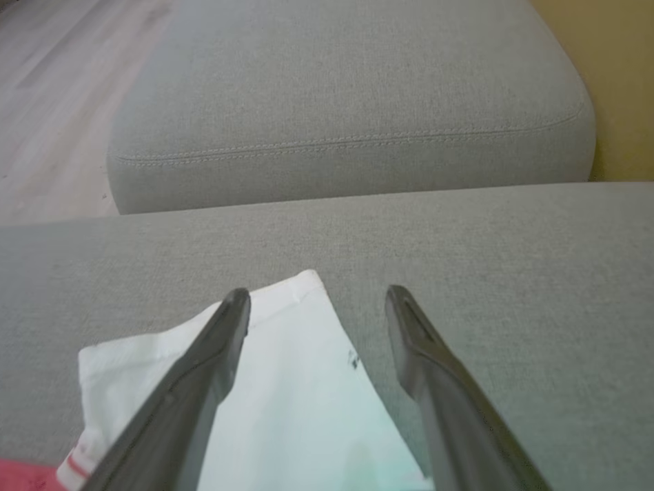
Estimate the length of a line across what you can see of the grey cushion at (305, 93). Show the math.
Real size: about 50.9 cm
Edge pixels: (122, 106), (577, 74)
Size in the image = sqrt((577 - 122)^2 + (106 - 74)^2) = 456 px
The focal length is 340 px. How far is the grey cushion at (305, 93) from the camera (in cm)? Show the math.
Depth = focal length * real size / size in the image = 340 * 50.9 / 456 = 38.0 cm
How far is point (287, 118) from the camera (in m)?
0.343
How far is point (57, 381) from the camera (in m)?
0.181
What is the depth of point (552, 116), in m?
0.320
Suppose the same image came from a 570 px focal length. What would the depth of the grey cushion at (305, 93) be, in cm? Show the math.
Depth = focal length * real size / size in the image = 570 * 50.9 / 456 = 63.6 cm
